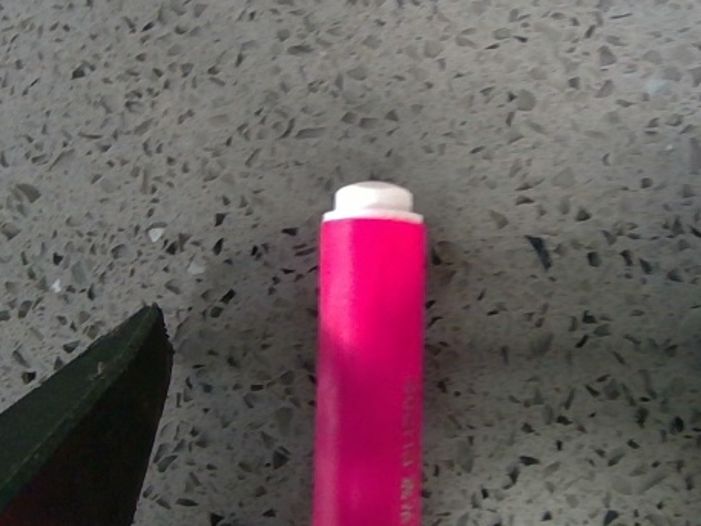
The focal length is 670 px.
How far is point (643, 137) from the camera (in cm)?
11.0
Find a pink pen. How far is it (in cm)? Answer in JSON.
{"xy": [370, 250], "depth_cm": 9.8}
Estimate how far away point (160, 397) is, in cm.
9.7
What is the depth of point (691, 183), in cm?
10.8
